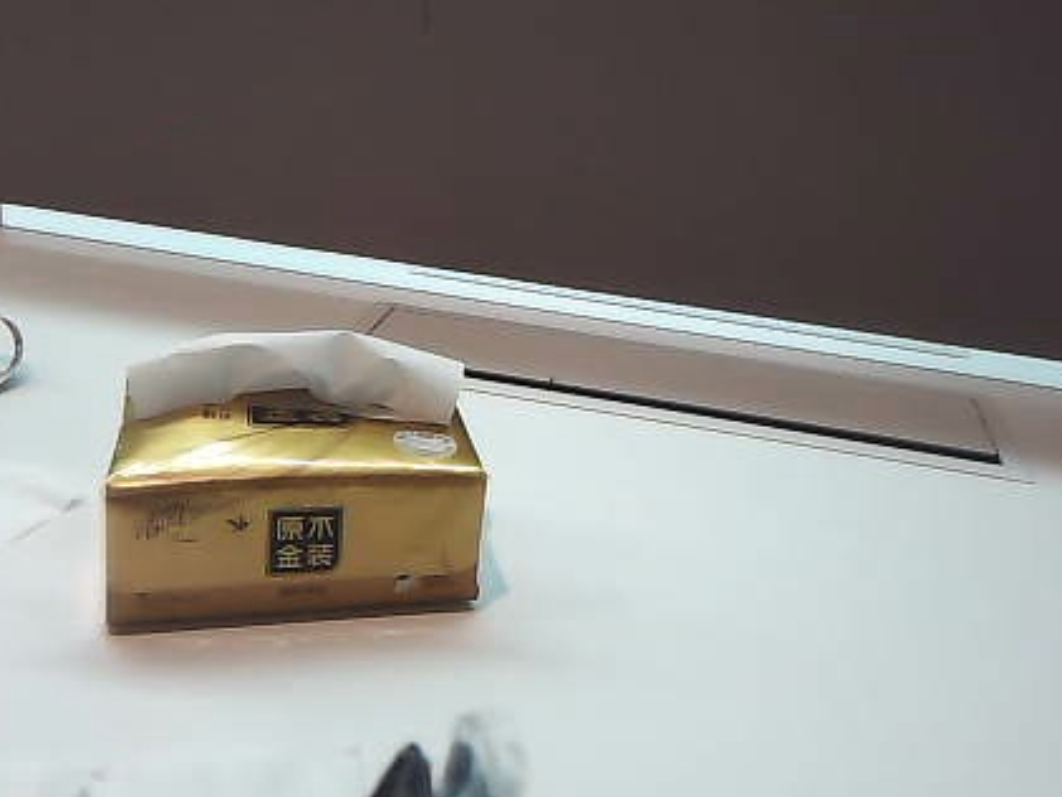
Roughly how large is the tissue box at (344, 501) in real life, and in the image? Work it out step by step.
True size ≈ 13.2 cm
Edges: (107, 518), (485, 491)
Size in pixels = √((485 - 107)² + (518 - 491)²) = 379 px
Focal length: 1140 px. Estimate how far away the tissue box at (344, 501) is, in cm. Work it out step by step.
Distance from the camera = focal length × true size / size in pixels = 1140 × 13.2 / 379 = 39.7 cm
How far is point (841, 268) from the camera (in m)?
0.726
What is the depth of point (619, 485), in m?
0.553
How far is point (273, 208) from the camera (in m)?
0.775
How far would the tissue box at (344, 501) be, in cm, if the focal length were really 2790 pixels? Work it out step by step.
Distance from the camera = focal length × true size / size in pixels = 2790 × 13.2 / 379 = 97.2 cm
